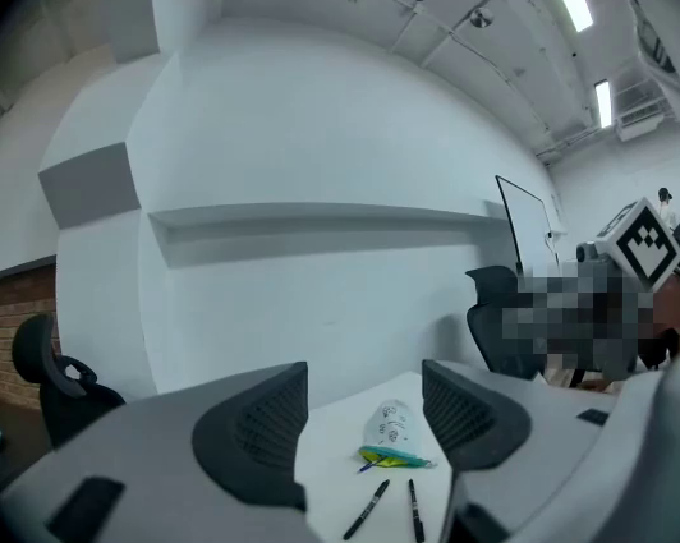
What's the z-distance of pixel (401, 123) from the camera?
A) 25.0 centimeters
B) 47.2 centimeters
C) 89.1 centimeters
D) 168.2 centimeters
C

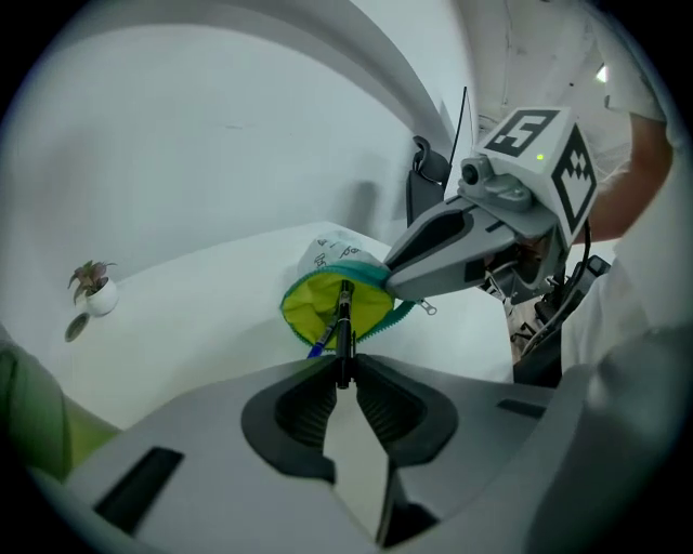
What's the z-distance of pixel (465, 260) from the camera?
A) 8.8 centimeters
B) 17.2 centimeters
A

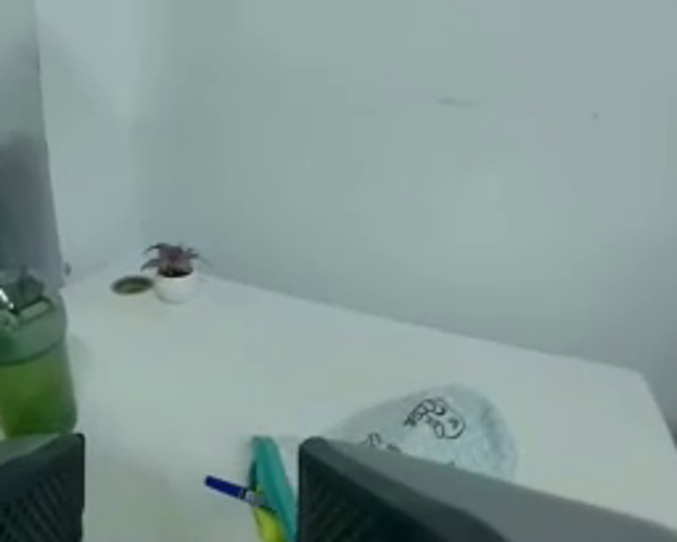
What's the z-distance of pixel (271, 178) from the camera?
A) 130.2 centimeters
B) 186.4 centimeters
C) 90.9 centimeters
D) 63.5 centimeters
D

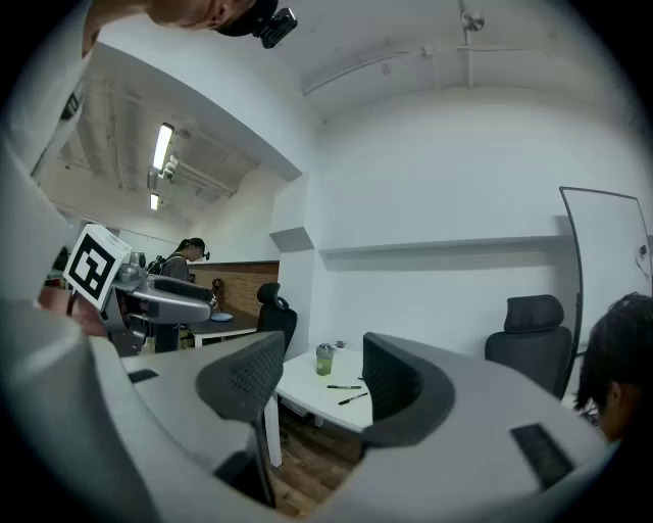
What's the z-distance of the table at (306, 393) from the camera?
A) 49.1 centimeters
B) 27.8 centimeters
A

